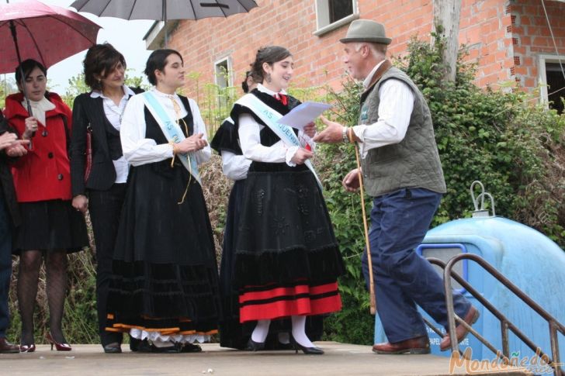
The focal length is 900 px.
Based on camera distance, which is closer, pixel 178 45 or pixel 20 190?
pixel 20 190

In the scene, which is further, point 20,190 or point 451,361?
point 20,190

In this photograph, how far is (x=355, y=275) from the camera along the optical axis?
8.28m

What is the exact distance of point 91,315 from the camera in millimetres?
8625

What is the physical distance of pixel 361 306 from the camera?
27.3ft

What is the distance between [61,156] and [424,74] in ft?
14.1

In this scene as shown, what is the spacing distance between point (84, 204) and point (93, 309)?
296 cm

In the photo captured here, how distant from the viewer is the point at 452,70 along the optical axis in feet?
30.2

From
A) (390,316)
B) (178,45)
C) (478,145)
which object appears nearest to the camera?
(390,316)

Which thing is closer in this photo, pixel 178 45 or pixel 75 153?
pixel 75 153

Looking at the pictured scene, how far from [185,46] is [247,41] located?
8.41 feet

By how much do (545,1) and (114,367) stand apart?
8.91m

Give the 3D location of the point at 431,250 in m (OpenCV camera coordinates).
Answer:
(1.01, 0.42, 6.13)

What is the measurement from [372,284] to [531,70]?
24.1ft

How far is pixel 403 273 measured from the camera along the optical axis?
498cm

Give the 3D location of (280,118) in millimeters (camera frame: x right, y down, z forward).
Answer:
(-12, -429, 5551)

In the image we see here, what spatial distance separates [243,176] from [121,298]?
1.18 m

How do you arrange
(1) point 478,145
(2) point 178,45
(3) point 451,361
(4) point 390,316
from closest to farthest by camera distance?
(3) point 451,361 → (4) point 390,316 → (1) point 478,145 → (2) point 178,45

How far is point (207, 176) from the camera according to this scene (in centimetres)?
934

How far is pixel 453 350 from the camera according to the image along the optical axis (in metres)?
4.37

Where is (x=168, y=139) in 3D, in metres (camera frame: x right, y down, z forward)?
(-0.73, -0.31, 5.76)

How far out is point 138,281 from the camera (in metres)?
5.62

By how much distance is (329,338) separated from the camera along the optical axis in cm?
861
